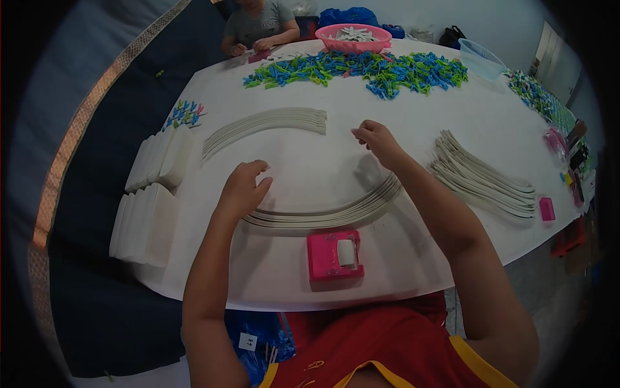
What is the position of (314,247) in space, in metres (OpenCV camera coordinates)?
(0.011, 0.101, 0.387)

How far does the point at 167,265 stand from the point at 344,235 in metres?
0.499

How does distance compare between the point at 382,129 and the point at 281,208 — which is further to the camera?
the point at 281,208

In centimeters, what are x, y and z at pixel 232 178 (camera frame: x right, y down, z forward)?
(-15.4, -3.5, 37.7)

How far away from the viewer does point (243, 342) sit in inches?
28.96

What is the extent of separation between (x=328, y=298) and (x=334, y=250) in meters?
0.109

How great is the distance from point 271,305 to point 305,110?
1.761ft

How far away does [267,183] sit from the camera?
408mm

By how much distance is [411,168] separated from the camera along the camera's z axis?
35.6 centimetres

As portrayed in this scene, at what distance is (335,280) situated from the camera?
383 millimetres

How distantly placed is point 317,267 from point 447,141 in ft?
1.655

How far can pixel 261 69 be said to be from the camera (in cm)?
70.9

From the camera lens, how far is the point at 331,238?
0.392 m

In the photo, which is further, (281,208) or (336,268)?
(281,208)

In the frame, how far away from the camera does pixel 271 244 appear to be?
0.429 m

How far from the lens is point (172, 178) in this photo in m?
0.523

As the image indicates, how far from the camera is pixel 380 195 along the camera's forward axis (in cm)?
43.5

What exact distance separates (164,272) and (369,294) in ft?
1.824

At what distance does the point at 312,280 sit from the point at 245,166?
0.271 meters

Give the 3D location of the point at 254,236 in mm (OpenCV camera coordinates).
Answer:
(-127, 93, 442)

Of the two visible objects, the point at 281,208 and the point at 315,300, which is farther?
the point at 281,208
